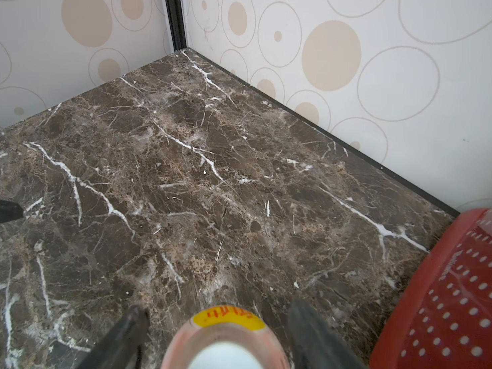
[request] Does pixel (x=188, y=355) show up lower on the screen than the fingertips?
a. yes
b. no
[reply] a
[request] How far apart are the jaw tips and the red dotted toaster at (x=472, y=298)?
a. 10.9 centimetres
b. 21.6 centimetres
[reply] b
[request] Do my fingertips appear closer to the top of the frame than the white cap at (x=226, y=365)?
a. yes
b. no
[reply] a
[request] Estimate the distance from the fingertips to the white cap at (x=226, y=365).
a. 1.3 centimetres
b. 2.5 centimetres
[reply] b
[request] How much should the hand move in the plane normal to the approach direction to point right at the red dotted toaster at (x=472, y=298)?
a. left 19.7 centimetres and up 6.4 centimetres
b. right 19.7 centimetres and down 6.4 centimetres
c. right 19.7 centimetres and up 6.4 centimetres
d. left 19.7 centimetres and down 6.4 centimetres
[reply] b
